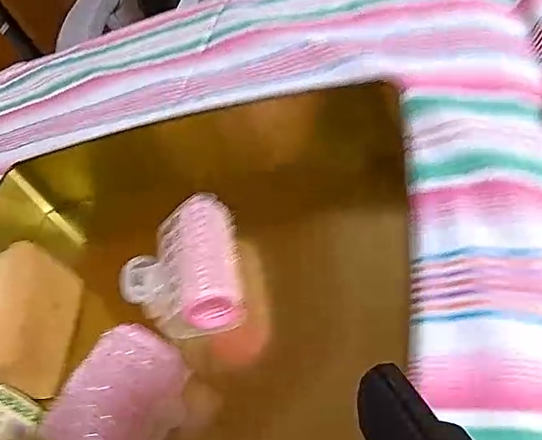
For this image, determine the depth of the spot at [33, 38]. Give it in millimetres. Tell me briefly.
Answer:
The depth of the spot at [33, 38] is 1146 millimeters.
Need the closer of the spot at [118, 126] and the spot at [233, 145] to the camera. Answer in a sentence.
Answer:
In the depth comparison of the spot at [118, 126] and the spot at [233, 145], the closer one is the spot at [233, 145].
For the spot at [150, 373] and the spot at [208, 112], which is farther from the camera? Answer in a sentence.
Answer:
Of the spot at [150, 373] and the spot at [208, 112], the one with the larger depth is the spot at [208, 112].
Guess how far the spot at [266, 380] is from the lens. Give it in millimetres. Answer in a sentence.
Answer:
Seen from the camera, the spot at [266, 380] lies at a depth of 220 millimeters.
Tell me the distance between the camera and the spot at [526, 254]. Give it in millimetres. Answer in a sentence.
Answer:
From the viewpoint of this photo, the spot at [526, 254] is 207 millimeters away.
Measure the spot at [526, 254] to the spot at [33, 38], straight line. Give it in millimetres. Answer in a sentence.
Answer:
The vector from the spot at [526, 254] to the spot at [33, 38] has a length of 1267 millimeters.
